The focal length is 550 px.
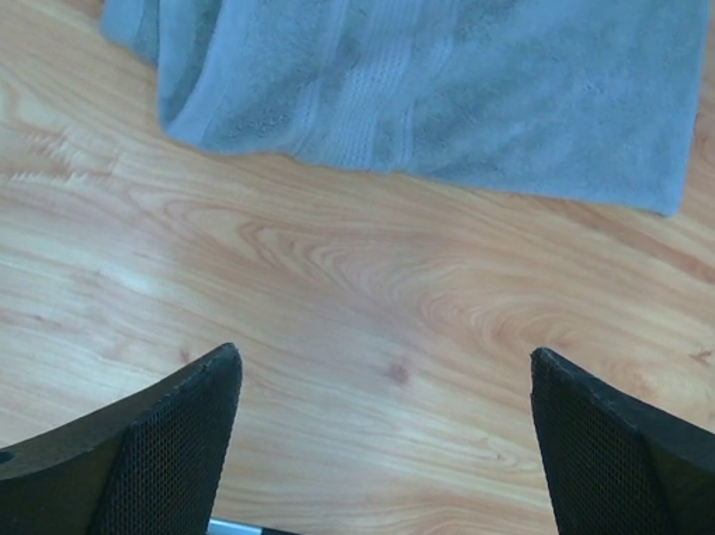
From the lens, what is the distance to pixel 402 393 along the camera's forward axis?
35.6 centimetres

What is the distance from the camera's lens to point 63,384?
0.302m

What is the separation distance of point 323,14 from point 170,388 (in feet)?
0.887

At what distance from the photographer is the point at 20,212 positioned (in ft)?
0.960

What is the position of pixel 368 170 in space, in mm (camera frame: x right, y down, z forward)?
(7, -60, 343)

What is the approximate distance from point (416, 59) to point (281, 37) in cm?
8.2

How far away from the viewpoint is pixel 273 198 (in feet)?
1.074

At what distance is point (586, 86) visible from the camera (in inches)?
14.61

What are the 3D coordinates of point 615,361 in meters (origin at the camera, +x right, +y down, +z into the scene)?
(0.196, 0.071, 0.401)

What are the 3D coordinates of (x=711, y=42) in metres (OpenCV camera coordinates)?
(0.273, -0.173, 0.409)

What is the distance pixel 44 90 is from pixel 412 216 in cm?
21.4

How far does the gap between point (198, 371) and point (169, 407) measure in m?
0.020

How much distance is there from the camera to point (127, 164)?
1.002ft

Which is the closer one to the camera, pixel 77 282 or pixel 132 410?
pixel 132 410

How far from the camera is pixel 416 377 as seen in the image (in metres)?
0.358

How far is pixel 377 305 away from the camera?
348 mm

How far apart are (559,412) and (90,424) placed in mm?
96

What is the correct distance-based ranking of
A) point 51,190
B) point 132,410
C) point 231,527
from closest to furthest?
1. point 132,410
2. point 51,190
3. point 231,527

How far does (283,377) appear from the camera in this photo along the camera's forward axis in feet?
1.096

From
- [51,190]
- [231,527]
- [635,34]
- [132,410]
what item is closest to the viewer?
[132,410]

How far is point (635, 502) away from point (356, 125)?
0.261 m

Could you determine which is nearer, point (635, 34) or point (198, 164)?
point (198, 164)
